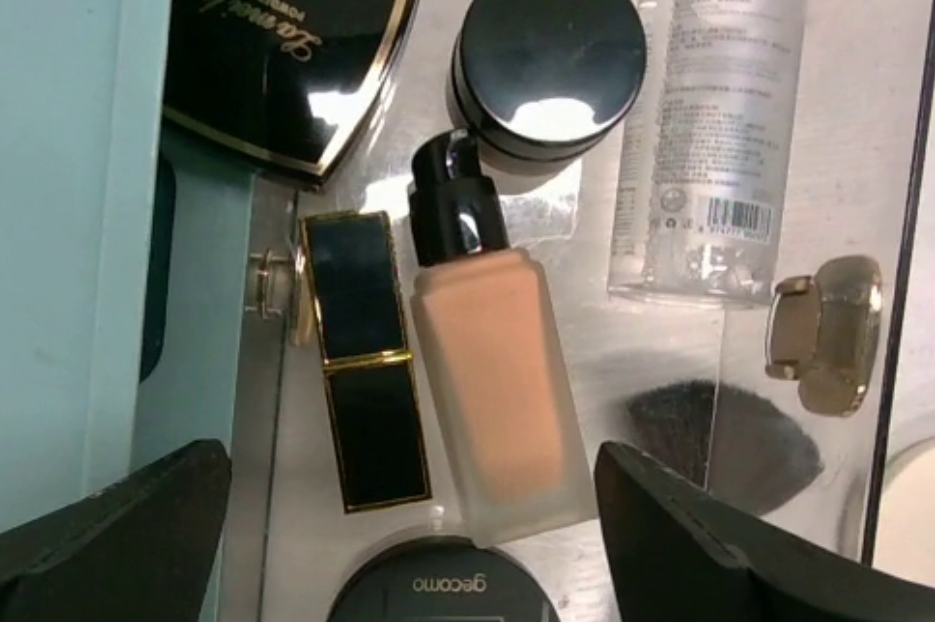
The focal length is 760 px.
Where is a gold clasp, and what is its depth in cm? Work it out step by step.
Pixel: (823, 331)
Opposite edges: (816, 413), (829, 261)
Apparent size = sqrt((829 - 816)^2 + (413 - 261)^2) = 153 px
Real size: about 3.5 cm
Distance = focal length * real size / apparent size = 760 * 3.5 / 153 = 17.4 cm
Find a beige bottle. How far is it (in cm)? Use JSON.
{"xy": [485, 385], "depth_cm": 18.1}
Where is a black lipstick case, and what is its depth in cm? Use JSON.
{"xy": [362, 356], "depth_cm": 18.6}
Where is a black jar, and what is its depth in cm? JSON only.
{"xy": [551, 56], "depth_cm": 17.7}
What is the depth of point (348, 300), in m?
0.18
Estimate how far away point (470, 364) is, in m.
0.18
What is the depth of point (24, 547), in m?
0.09
